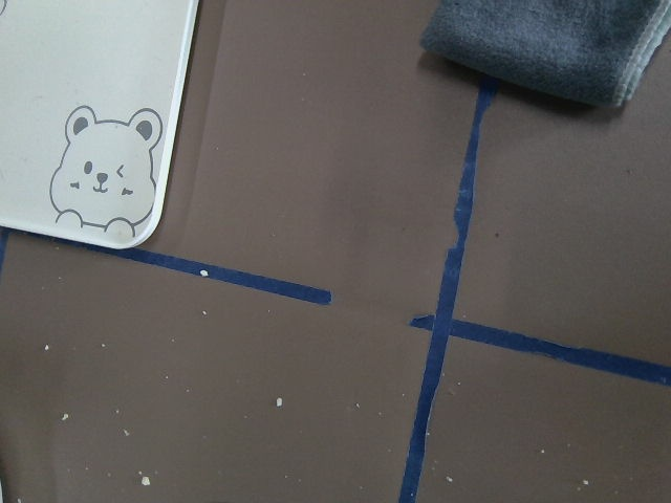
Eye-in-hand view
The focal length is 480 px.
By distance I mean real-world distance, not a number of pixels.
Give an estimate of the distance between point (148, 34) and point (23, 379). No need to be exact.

About 12 inches apart.

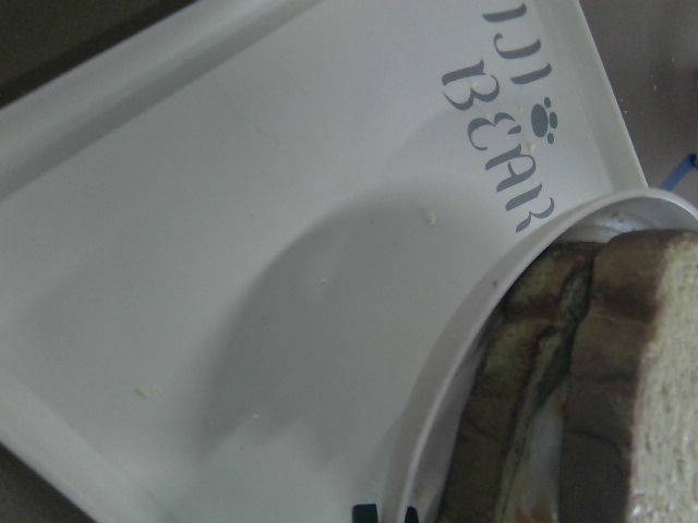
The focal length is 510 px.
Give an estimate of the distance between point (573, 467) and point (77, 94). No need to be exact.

About 6 inches apart.

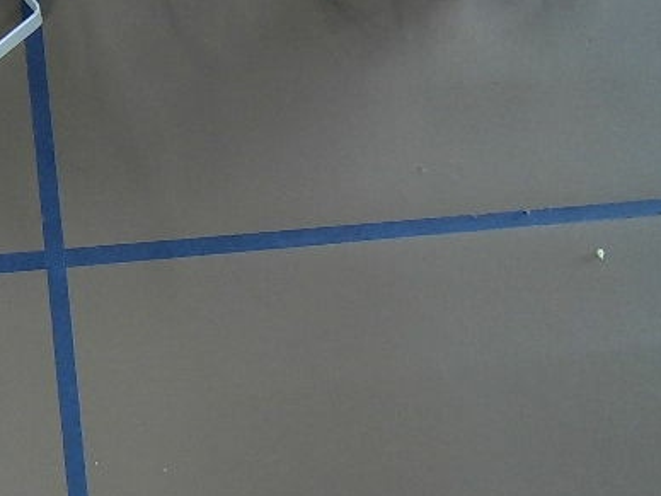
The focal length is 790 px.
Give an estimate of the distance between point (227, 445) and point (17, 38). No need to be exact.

About 10 inches apart.

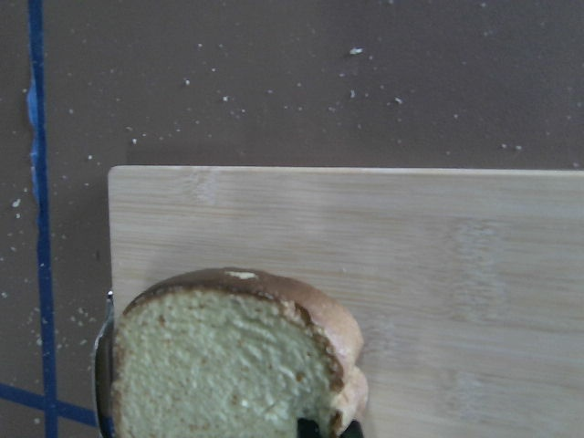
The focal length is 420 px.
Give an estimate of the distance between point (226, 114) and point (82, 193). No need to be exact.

About 4 inches apart.

